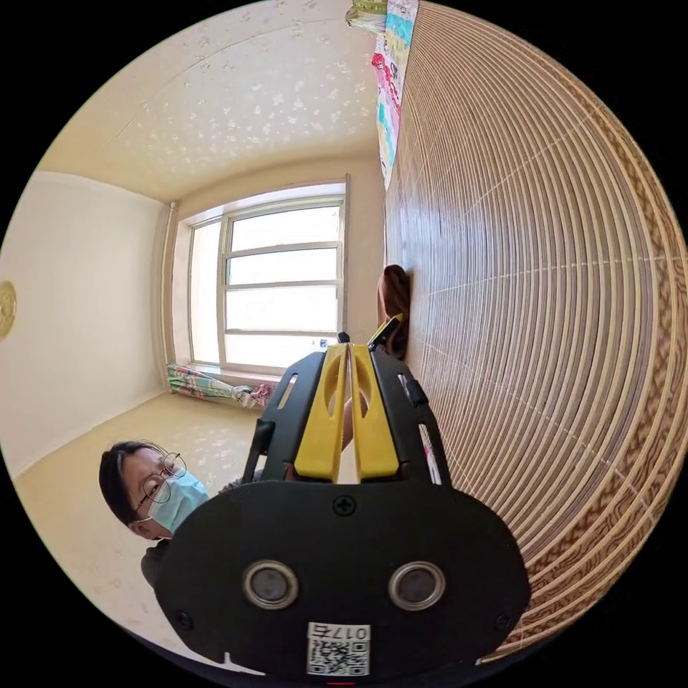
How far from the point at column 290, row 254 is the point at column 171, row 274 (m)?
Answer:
1.55
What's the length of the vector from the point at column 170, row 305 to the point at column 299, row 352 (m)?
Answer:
1.74
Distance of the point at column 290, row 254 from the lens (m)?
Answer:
1.87
